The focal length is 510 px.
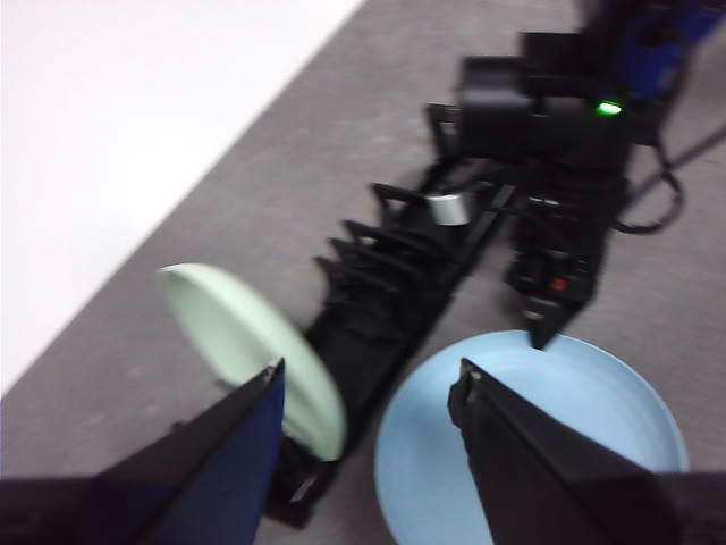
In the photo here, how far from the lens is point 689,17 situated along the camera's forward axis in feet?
0.77

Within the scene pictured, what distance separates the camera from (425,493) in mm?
381

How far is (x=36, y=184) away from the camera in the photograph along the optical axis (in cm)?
67.5

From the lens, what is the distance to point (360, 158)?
26.44 inches

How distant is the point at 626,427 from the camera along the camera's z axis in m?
0.35

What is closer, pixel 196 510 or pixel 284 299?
pixel 196 510

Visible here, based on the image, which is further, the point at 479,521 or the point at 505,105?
the point at 479,521

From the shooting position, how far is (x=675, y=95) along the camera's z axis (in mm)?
282

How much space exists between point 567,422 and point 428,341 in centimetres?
14.3

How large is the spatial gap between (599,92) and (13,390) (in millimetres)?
804

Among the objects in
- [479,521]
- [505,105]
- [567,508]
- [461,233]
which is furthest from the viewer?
[461,233]

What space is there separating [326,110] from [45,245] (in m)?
0.43

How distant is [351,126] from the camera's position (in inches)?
28.38

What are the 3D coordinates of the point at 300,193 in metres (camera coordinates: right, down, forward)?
(-0.096, -0.106, 0.685)

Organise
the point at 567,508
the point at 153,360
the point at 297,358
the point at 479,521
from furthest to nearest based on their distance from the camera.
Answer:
the point at 153,360
the point at 479,521
the point at 297,358
the point at 567,508

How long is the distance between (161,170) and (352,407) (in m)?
0.53

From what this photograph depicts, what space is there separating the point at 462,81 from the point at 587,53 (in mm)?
65

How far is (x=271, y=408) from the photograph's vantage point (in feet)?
0.37

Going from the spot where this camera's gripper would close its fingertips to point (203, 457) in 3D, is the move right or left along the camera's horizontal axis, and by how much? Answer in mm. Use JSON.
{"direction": "left", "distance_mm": 27}

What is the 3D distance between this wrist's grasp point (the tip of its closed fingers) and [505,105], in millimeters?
208

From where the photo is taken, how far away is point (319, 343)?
1.714ft

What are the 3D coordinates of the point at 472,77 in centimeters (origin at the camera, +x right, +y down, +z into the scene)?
(5.7, -11.0, 29.1)

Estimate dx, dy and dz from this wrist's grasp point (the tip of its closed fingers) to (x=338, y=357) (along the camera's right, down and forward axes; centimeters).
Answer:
(-3.3, 5.5, 37.2)

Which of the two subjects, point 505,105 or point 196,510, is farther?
point 505,105

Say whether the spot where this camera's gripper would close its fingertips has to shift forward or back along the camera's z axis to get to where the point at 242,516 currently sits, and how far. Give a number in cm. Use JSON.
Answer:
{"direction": "back", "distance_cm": 3.4}

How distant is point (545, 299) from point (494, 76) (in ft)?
0.55

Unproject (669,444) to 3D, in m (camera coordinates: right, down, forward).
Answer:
(0.191, 0.110, 0.332)
